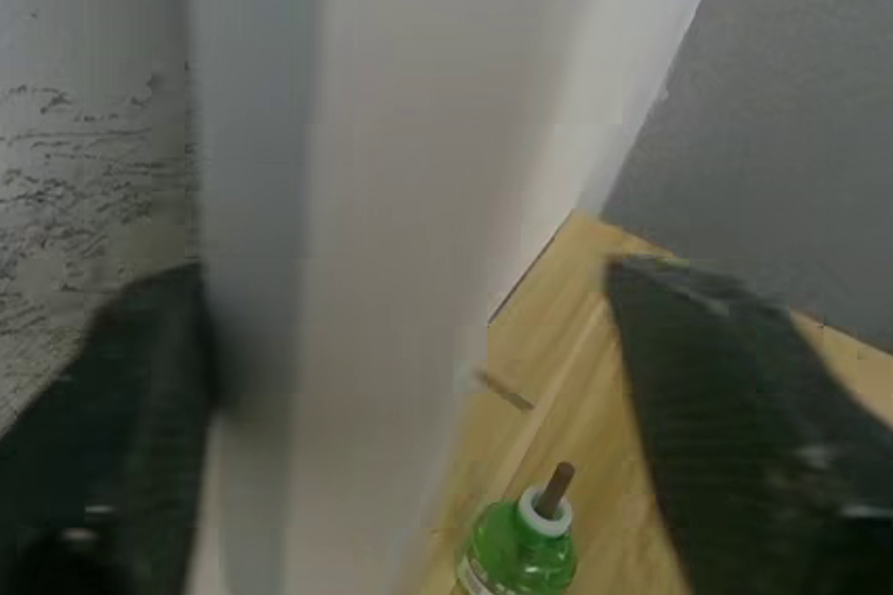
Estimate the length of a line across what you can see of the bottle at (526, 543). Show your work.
Physical span ≈ 4.3 cm
Opposite edges: (465, 543), (572, 543)
Apparent span = 572 - 465 = 107 px
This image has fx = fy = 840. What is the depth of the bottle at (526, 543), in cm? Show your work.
Distance = focal length · physical span / apparent span = 840 · 4.3 / 107 = 33.8 cm
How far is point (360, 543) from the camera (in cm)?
10.4
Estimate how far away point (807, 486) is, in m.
0.061
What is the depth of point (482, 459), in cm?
40.2
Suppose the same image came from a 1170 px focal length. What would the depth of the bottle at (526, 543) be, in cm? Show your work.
Distance = focal length · physical span / apparent span = 1170 · 4.3 / 107 = 47.0 cm
